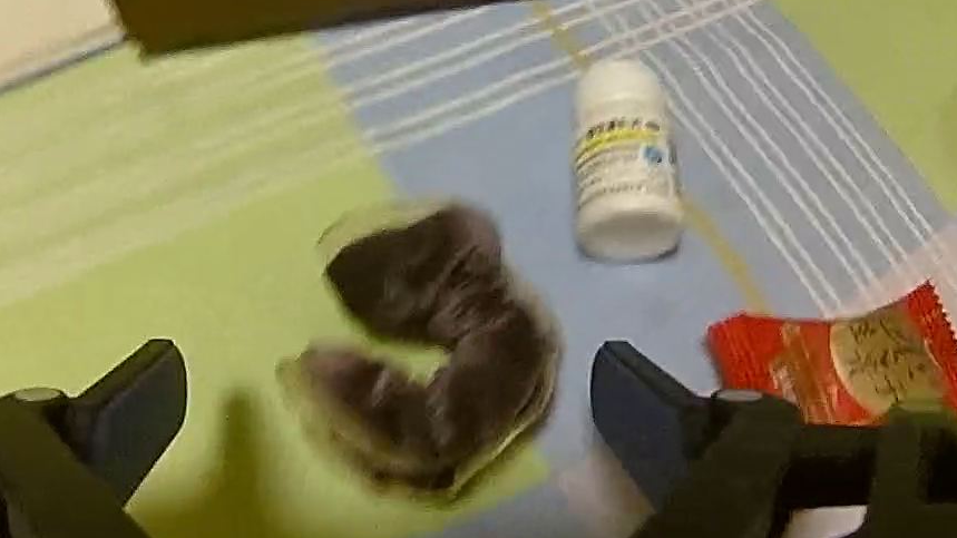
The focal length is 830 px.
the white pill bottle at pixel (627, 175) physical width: 2.6 cm
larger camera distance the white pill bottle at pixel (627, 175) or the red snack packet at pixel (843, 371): the white pill bottle
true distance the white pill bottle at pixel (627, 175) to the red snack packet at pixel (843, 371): 7.0 cm
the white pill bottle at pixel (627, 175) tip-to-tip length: 5.3 cm
